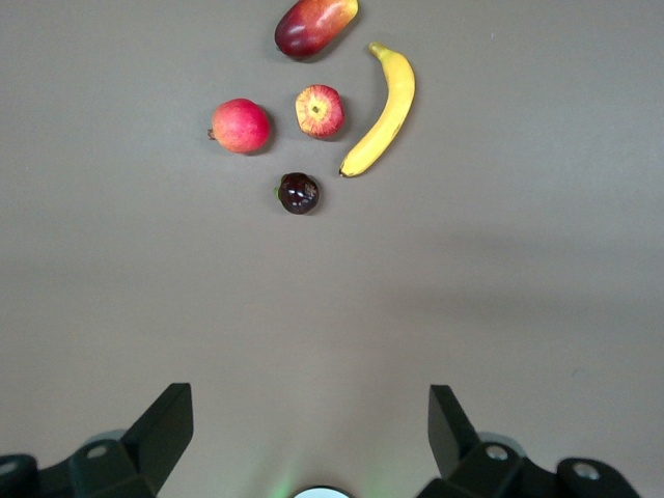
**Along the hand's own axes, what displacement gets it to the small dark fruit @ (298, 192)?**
left 4.4cm / up 11.3cm / forward 42.5cm

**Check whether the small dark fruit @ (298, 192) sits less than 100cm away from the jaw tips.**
yes

